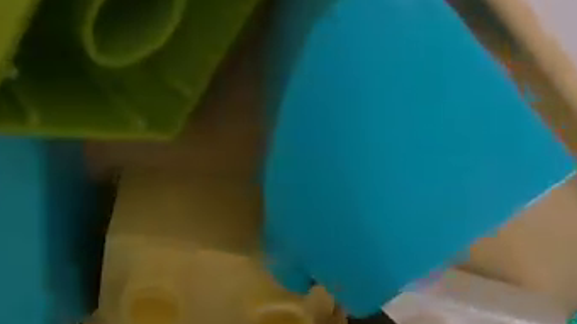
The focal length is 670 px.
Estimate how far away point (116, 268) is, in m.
0.088
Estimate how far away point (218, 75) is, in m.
0.098
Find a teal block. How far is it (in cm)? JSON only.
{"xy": [408, 145], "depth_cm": 6.8}
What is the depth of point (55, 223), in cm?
8.3
